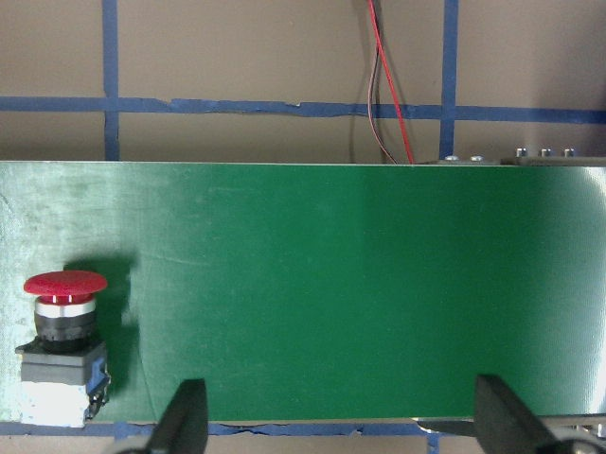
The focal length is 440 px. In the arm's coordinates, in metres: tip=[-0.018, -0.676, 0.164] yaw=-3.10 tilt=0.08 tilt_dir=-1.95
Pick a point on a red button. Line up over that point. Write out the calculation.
Red button: pixel (62, 345)
Spot straight below the gripper: (320, 321)
Offset right in the image: about -0.138 m
Offset up in the image: about -0.005 m
Image right, in the arm's axes = (cos(yaw), sin(yaw)) = (cos(-3.10), sin(-3.10)) = (-0.999, -0.042)
Image up, in the arm's axes = (-sin(yaw), cos(yaw)) = (0.042, -0.999)
Move = offset right * image right + offset up * image up = -0.138 * (-0.999, -0.042) + (-0.005) * (0.042, -0.999) = (0.138, 0.011) m
Target = tip + move = (-0.018, -0.676) + (0.138, 0.011) = (0.120, -0.665) m
Distance to move = sqrt(0.138^2 + 0.011^2) = 0.138 m
Already lined up (within 0.02 m)? 0.138 >= 0.02, so no
